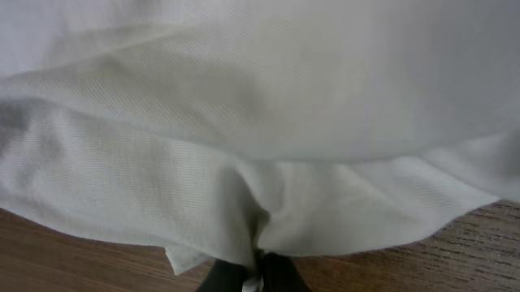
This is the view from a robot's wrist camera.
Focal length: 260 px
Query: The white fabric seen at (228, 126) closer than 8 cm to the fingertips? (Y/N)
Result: Y
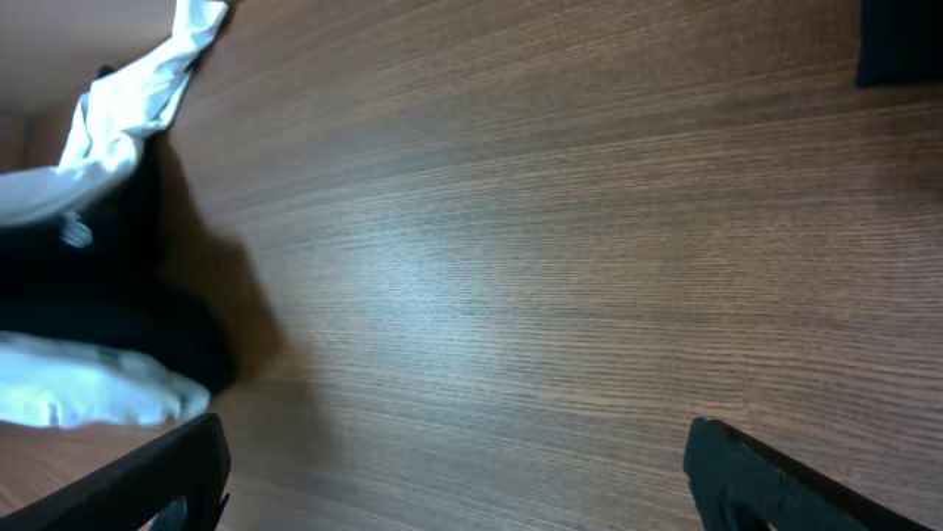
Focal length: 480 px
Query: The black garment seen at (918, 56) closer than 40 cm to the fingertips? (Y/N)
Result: Y
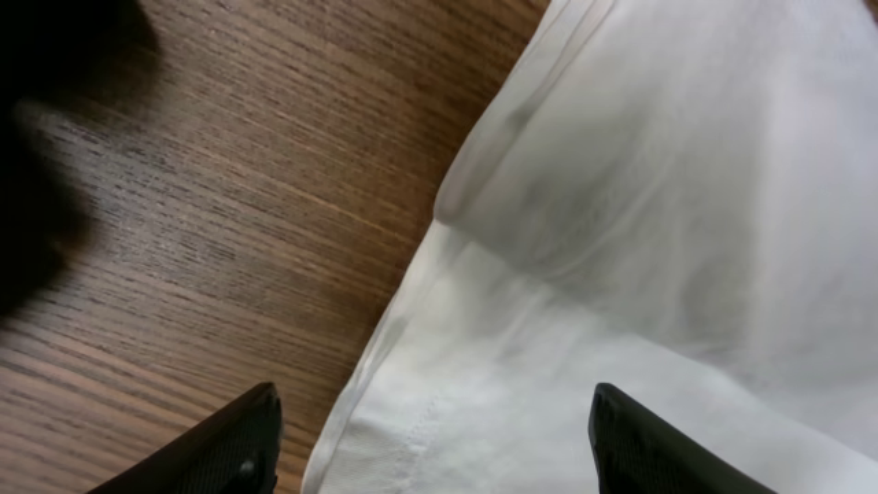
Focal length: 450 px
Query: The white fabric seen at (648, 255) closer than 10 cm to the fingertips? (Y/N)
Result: Y
